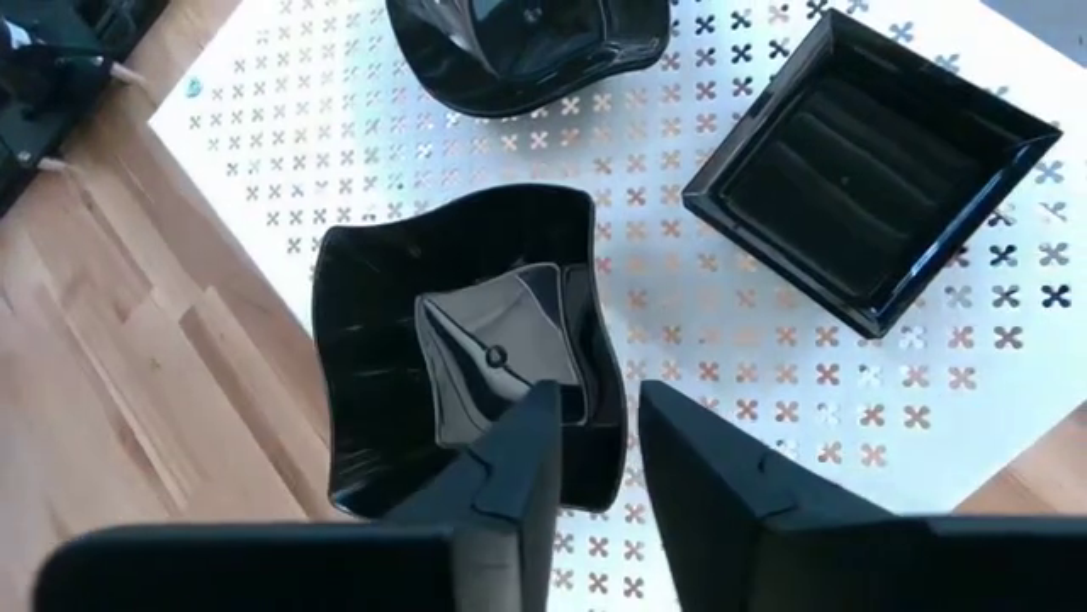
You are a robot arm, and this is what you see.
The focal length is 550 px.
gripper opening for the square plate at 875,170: 6.4 centimetres
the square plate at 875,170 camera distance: 14.9 centimetres
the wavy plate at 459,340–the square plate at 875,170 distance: 13.1 centimetres
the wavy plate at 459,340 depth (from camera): 17.9 centimetres
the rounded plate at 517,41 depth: 18.0 centimetres
